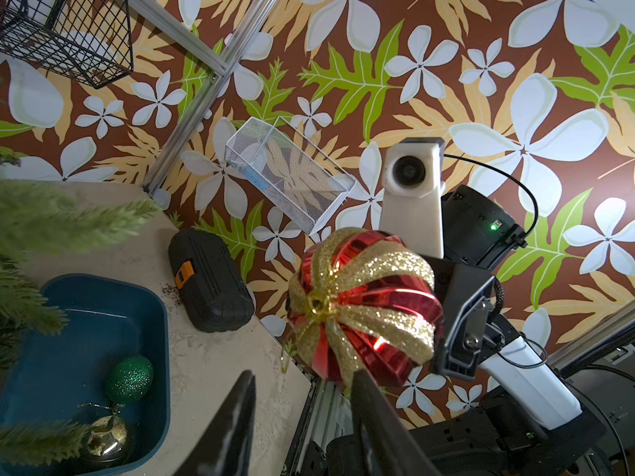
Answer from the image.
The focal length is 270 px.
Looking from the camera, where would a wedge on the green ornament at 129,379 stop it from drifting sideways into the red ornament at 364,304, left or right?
right

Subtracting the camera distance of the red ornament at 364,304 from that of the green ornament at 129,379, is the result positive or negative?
positive

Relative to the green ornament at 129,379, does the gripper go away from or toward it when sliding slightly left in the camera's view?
toward

